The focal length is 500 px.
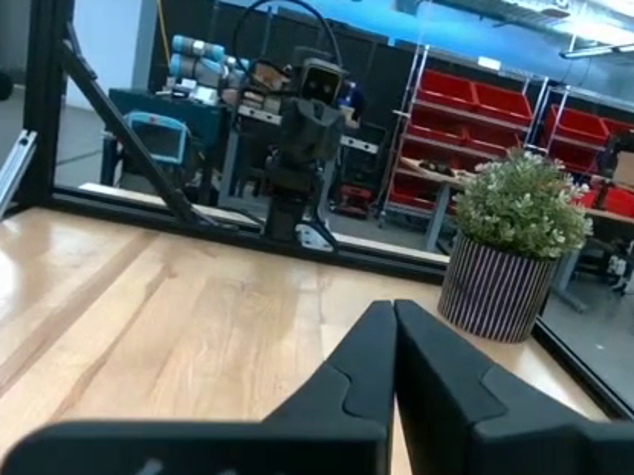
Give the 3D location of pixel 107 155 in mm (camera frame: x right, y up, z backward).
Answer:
(-1159, 458, -2797)

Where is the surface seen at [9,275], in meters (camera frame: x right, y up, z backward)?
(-0.319, -0.040, -0.528)

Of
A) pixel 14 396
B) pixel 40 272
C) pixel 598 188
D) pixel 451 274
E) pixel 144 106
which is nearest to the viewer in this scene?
pixel 14 396

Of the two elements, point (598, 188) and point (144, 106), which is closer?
point (144, 106)

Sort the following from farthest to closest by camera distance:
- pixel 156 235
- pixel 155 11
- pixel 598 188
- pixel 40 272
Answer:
pixel 155 11 → pixel 598 188 → pixel 156 235 → pixel 40 272

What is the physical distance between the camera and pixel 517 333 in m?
0.627

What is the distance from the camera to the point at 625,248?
3610 millimetres

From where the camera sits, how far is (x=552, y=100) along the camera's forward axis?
467.5cm

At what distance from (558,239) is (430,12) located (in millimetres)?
5060

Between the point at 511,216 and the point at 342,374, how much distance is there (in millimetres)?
559

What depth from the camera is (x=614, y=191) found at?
3.391 m

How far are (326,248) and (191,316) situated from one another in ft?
1.005

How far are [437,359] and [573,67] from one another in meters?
5.847

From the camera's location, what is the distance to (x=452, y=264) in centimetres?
65.5

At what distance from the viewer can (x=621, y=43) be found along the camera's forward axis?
4.887m

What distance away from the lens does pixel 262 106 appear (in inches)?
22.90

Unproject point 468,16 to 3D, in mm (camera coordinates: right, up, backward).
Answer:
(1563, 2284, -4997)

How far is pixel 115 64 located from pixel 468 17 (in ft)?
11.584

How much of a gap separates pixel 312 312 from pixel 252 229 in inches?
9.75

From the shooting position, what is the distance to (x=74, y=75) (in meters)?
0.691

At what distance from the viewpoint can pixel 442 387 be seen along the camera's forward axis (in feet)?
0.222

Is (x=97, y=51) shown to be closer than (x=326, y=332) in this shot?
No

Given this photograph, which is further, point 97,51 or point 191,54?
point 97,51
